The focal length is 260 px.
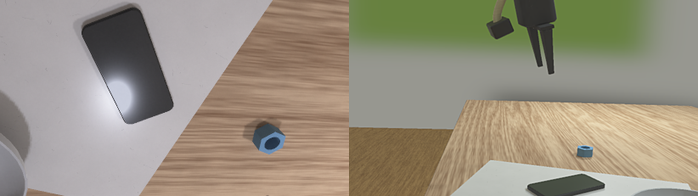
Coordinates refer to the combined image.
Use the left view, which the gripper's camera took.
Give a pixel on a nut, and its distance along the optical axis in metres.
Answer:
(265, 135), 0.401 metres

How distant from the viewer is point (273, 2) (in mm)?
310

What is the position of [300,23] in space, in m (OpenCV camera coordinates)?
(0.156, -0.095, 0.333)

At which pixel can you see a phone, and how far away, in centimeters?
[128,64], 29.9 centimeters

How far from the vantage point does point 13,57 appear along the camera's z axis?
26.9 cm

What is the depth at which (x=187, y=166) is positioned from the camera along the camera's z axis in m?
0.42

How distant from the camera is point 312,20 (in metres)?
0.34

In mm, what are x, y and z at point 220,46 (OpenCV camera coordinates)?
(56, -65, 323)

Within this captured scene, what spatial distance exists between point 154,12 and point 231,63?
124 mm

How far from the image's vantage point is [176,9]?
285 millimetres

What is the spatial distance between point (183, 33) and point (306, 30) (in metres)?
0.16

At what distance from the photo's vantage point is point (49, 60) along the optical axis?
0.28m

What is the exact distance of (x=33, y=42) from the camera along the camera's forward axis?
266 millimetres

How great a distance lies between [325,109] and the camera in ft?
1.39
